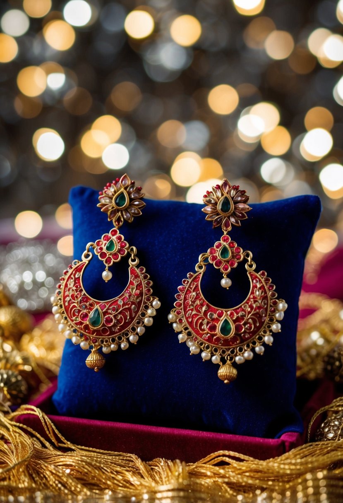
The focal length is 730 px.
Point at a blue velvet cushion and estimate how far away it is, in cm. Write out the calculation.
Position in the image: (160, 349)
Edges: (137, 422), (254, 204)
Size in pixels = √((254 − 137)² + (422 − 204)²) = 247 px
Physical size ≈ 9.3 cm
Distance from the camera = focal length × physical size / size in pixels = 730 × 9.3 / 247 = 27.5 cm
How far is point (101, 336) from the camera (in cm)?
27.3
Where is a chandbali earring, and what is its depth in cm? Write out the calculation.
Position in the image: (236, 320)
Edges: (225, 178), (226, 382)
Size in pixels = √((226 − 225)² + (382 − 178)²) = 204 px
Physical size ≈ 7.4 cm
Distance from the camera = focal length × physical size / size in pixels = 730 × 7.4 / 204 = 26.5 cm
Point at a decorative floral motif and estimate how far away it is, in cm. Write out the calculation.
Position in the image: (226, 205)
Edges: (224, 232), (226, 178)
Size in pixels = √((226 − 224)² + (232 − 178)²) = 54 px
Physical size ≈ 2.0 cm
Distance from the camera = focal length × physical size / size in pixels = 730 × 2.0 / 54 = 27.0 cm
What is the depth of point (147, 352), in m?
0.274
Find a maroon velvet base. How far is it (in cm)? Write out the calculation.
Position in the image: (170, 437)
Edges: (16, 420), (303, 437)
Size in pixels = √((303 − 16)² + (437 − 420)²) = 288 px
Physical size ≈ 10.6 cm
Distance from the camera = focal length × physical size / size in pixels = 730 × 10.6 / 288 = 26.9 cm
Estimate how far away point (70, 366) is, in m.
0.285
